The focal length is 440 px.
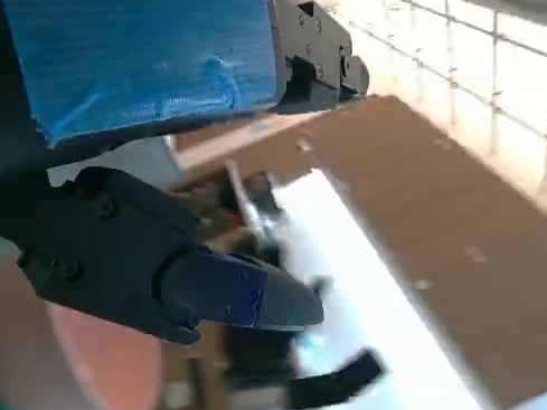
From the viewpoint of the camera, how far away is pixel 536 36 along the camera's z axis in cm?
266.6

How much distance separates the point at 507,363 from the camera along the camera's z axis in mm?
1941

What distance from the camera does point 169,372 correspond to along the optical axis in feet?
6.83

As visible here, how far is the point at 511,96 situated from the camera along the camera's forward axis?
3.06 metres

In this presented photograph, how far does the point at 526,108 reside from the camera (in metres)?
2.98

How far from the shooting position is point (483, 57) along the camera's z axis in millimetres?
3146

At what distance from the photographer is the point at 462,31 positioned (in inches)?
127.70

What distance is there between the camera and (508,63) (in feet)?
9.75
